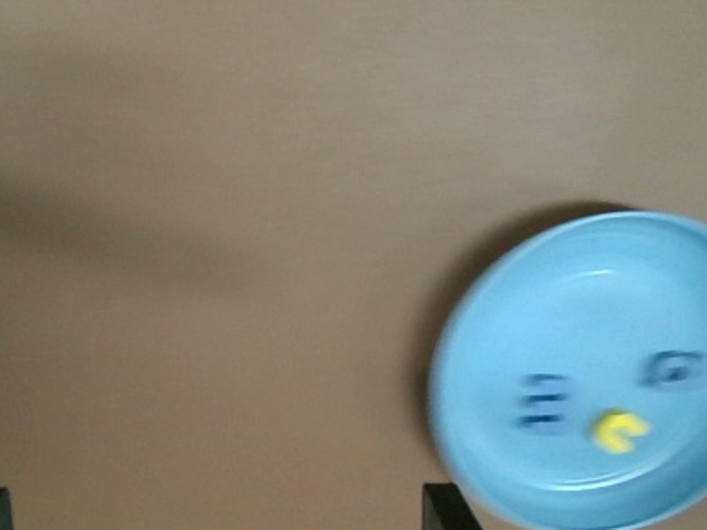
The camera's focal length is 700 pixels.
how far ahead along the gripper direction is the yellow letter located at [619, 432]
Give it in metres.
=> approximately 0.238 metres
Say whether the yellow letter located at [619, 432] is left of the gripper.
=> no
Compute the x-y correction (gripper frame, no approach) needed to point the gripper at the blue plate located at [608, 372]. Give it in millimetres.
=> right: 214 millimetres, down: 45 millimetres
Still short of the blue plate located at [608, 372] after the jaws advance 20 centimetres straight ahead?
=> yes
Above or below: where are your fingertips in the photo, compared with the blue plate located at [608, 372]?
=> below
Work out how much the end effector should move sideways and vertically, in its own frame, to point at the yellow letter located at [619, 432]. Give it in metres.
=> right: 0.224 metres, down: 0.082 metres
